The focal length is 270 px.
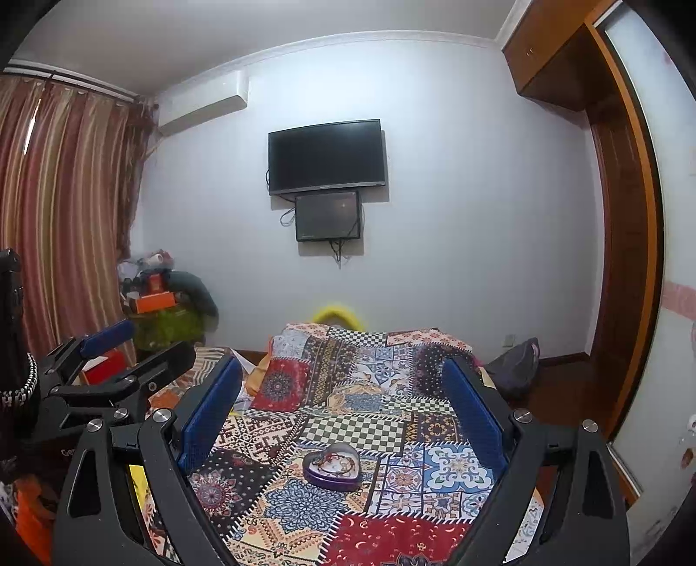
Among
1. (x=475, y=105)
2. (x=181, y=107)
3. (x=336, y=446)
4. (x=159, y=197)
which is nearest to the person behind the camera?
(x=336, y=446)

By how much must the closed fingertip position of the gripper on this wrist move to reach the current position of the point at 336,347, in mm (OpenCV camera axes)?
(-8, 181, 840)

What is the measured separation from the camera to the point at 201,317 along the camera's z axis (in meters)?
1.848

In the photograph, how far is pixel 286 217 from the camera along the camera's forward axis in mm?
1682

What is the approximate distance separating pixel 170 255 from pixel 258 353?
1.165 metres

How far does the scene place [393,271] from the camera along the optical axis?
64.41 inches

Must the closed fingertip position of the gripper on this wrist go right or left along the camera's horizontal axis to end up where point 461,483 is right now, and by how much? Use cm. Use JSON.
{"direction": "right", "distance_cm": 20.7}

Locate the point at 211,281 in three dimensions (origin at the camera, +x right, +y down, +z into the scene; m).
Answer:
(-0.949, -0.049, 1.852)

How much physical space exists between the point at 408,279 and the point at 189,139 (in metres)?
1.992

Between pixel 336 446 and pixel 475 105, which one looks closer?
pixel 336 446

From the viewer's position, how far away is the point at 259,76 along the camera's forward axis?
1500 millimetres

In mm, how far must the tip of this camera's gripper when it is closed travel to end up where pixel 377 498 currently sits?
362

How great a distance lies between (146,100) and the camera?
147.5cm

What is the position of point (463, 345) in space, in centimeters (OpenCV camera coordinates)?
(47.9, 21.9, 93.6)

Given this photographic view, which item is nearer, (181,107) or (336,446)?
(336,446)

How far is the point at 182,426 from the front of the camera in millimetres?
74

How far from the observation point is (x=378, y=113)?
4.760ft

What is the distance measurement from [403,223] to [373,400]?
116.7 cm

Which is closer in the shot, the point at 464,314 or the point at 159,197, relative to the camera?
the point at 464,314

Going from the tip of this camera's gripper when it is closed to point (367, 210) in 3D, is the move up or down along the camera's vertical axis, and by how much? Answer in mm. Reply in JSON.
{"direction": "up", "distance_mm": 505}

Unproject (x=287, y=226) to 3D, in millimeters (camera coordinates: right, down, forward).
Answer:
(-333, -400, 1692)

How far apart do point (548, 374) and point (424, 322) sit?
1.102m

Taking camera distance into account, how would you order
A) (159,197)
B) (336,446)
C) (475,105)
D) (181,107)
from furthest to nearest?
(159,197), (181,107), (475,105), (336,446)

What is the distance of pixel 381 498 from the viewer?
327 millimetres

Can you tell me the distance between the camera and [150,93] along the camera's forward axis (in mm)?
1492

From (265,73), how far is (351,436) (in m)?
2.236

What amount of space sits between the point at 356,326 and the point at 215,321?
3.541 ft
